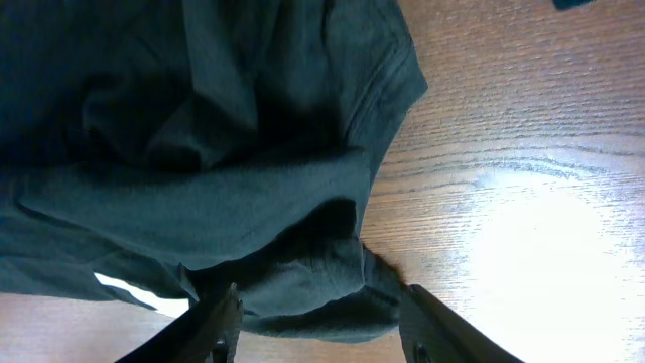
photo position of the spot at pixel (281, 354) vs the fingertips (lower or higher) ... lower
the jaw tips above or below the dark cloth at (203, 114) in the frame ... below
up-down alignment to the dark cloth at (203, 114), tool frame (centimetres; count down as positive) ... -3.5
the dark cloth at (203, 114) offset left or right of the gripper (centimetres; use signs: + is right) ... -5.5
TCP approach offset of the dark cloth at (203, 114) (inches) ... 3.2
